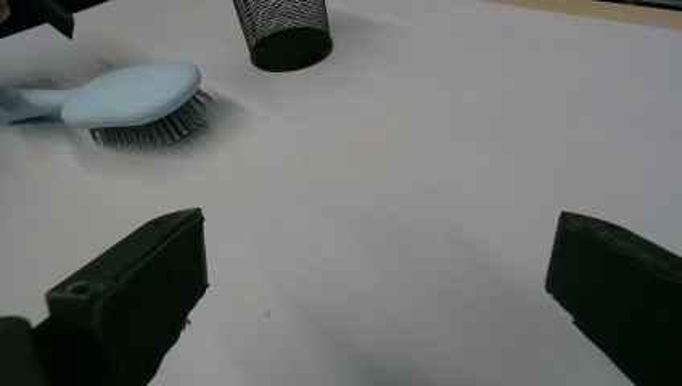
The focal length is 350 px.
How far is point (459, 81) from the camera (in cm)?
28.0
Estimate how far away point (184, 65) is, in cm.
26.0
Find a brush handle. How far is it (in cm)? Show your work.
Pixel: (26, 103)
Edge pixels: (36, 90), (36, 116)
Apparent span = 116 - 90 = 26 px
Actual span ≈ 2.2 cm
Distance = focal length * actual span / apparent span = 350 * 2.2 / 26 = 29.6 cm
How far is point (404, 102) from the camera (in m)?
0.27
